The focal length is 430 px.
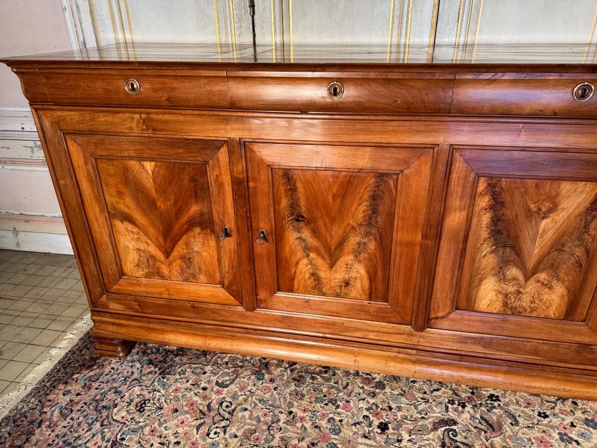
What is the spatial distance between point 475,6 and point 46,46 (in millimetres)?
1495

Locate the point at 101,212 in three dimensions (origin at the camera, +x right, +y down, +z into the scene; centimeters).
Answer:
(-54, -3, 116)

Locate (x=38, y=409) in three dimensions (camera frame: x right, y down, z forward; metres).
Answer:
(-0.72, 0.51, 1.18)

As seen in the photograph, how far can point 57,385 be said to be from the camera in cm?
126

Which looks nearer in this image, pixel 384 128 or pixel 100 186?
pixel 384 128

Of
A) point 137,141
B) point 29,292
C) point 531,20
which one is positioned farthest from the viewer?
point 29,292

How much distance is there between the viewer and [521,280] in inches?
39.7

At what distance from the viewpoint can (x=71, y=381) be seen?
1269 millimetres

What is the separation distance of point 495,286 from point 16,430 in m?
1.28

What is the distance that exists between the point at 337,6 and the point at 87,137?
0.84 metres

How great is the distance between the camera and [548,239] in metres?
0.96

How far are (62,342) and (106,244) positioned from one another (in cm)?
48

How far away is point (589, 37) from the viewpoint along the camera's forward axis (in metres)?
1.24

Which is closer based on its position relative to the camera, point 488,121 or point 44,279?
point 488,121

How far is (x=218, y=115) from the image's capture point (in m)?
0.98

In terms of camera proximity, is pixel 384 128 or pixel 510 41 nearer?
pixel 384 128

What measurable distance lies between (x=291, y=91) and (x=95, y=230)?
2.26ft

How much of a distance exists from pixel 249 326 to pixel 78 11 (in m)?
1.25

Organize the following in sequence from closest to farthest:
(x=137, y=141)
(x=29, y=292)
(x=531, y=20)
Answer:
(x=137, y=141) → (x=531, y=20) → (x=29, y=292)

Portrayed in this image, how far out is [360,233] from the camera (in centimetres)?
104

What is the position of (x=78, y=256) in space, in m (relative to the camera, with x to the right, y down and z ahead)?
(-0.64, 0.09, 1.24)

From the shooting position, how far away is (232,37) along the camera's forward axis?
142 centimetres

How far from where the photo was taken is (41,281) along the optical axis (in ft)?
5.82
